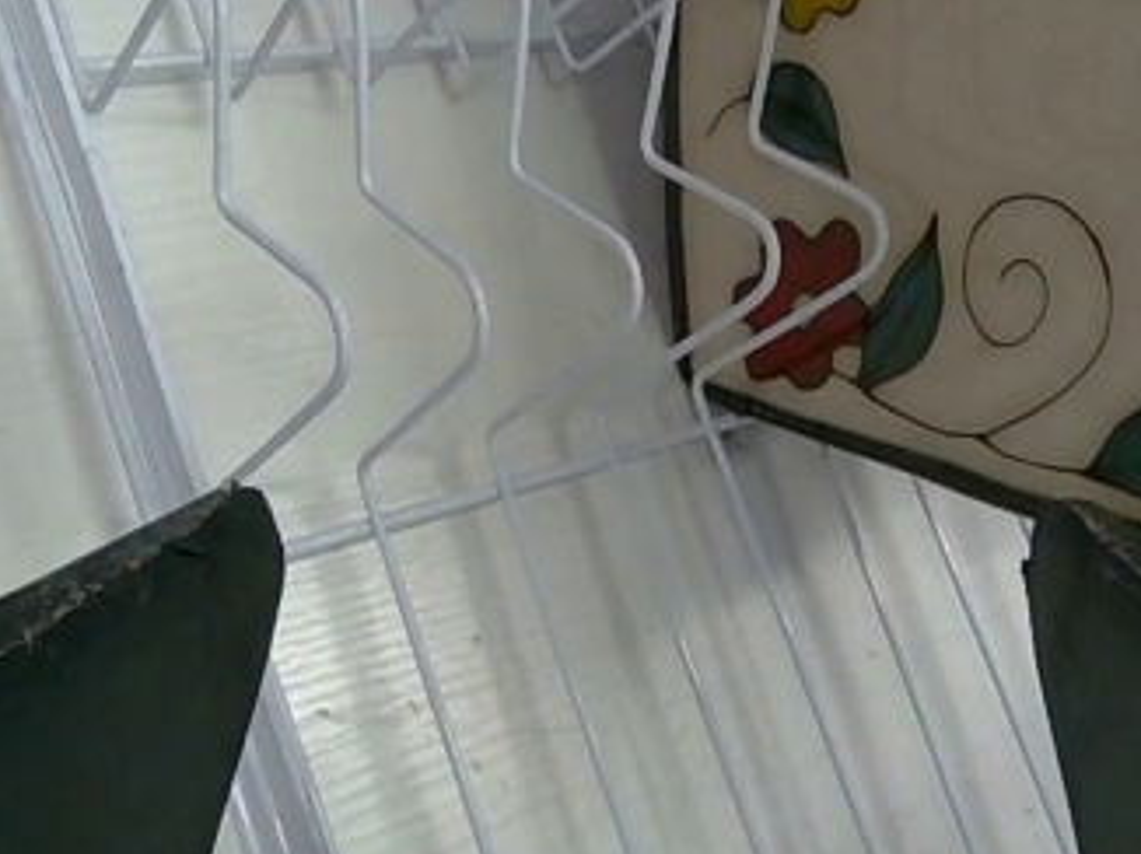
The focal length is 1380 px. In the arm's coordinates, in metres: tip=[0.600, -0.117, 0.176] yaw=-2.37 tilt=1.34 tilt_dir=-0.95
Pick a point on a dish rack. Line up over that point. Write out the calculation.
Dish rack: at (656, 831)
Where the gripper would land: (239, 724)
Offset right in the image ≈ 0.097 m
Offset up in the image ≈ -0.015 m
Image right, in the arm's axes = (cos(yaw), sin(yaw)) = (cos(-2.37), sin(-2.37)) = (-0.717, -0.697)
Image up, in the arm's axes = (-sin(yaw), cos(yaw)) = (0.697, -0.717)
Move = offset right · image right + offset up · image up = 0.097 · (-0.717, -0.697) + (-0.015) · (0.697, -0.717) = (-0.080, -0.057) m
Target = tip + move = (0.600, -0.117) + (-0.080, -0.057) = (0.520, -0.174) m
Distance to move = √((-0.080)² + (-0.057)²) = 0.098 m
Lined up before the move (within 0.02 m)? 0.098 ≥ 0.02, so no
